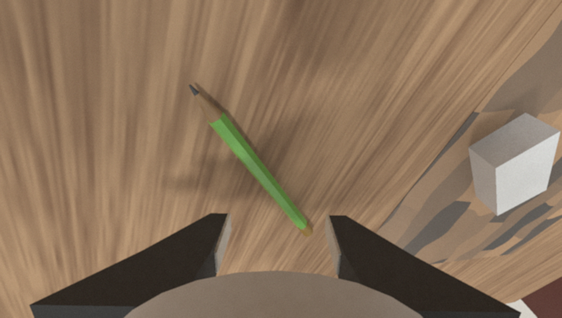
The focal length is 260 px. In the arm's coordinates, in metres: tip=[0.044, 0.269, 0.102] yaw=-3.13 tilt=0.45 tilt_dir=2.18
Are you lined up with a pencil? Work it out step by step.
Pencil: pixel (250, 160)
Where the gripper would land: (264, 176)
Gap right in the image: about -0.006 m
Gap up in the image: about 0.011 m
Image right, in the arm's axes = (cos(yaw), sin(yaw)) = (cos(-3.13), sin(-3.13)) = (-1.000, -0.012)
Image up, in the arm's axes = (-sin(yaw), cos(yaw)) = (0.012, -1.000)
Move = gap right * image right + gap up * image up = -0.006 * (-1.000, -0.012) + 0.011 * (0.012, -1.000) = (0.006, -0.011) m
Goal = tip + move = (0.044, 0.269) + (0.006, -0.011) = (0.050, 0.258) m
Length of the move = sqrt(0.006^2 + (-0.011)^2) = 0.013 m
Lined up (within 0.02 m)? 0.013 < 0.02, so yes
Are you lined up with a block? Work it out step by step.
Block: pixel (513, 162)
Where the gripper would land: (264, 176)
Gap right in the image: about 0.141 m
Gap up in the image: about -0.008 m (as if seen from straight overhead; perspective puts the point's pixel above the landing spot)
Image right, in the arm's axes = (cos(yaw), sin(yaw)) = (cos(-3.13), sin(-3.13)) = (-1.000, -0.012)
Image up, in the arm's axes = (-sin(yaw), cos(yaw)) = (0.012, -1.000)
Move = gap right * image right + gap up * image up = 0.141 * (-1.000, -0.012) + (-0.008) * (0.012, -1.000) = (-0.141, 0.006) m
Goal = tip + move = (0.044, 0.269) + (-0.141, 0.006) = (-0.097, 0.275) m
Length of the move = sqrt((-0.141)^2 + 0.006^2) = 0.141 m
Lined up (within 0.02 m)? 0.141 >= 0.02, so no
